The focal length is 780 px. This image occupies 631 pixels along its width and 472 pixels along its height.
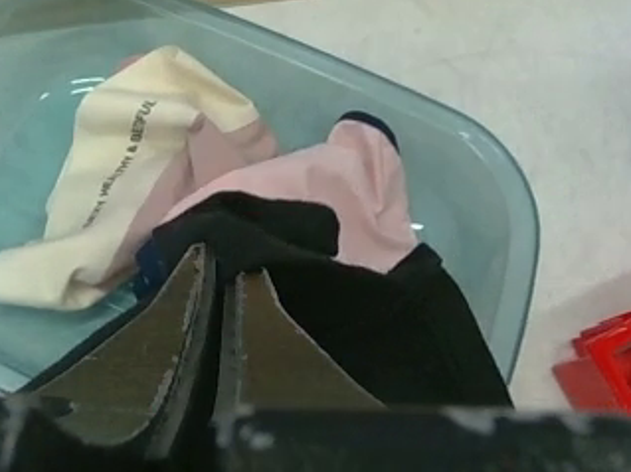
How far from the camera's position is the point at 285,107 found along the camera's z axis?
497mm

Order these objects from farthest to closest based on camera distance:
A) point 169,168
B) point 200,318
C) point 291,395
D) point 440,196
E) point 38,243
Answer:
1. point 440,196
2. point 169,168
3. point 38,243
4. point 200,318
5. point 291,395

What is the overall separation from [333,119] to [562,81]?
19.2 cm

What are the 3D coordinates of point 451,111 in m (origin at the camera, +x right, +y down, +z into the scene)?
(0.081, -0.074, 0.465)

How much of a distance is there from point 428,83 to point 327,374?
0.490 meters

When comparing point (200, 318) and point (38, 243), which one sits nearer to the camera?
point (200, 318)

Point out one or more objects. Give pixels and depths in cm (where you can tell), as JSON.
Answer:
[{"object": "red tray", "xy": [596, 376], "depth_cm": 45.6}, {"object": "pink underwear", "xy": [341, 184], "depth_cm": 44.3}, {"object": "cream band", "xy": [125, 174]}, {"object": "black briefs", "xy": [392, 332]}]

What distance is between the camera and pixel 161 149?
47.1 centimetres

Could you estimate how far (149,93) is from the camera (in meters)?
0.473

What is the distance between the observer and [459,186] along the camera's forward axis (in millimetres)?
483

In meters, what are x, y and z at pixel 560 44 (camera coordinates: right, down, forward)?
(0.182, -0.143, 0.581)

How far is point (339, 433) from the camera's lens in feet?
0.112

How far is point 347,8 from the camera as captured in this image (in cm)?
56.3

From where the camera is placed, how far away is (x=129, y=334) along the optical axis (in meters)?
0.098

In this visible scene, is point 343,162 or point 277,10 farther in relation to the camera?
point 277,10

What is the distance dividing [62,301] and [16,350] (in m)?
0.059

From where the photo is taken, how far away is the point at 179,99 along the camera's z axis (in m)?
0.471

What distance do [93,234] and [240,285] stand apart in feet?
1.081
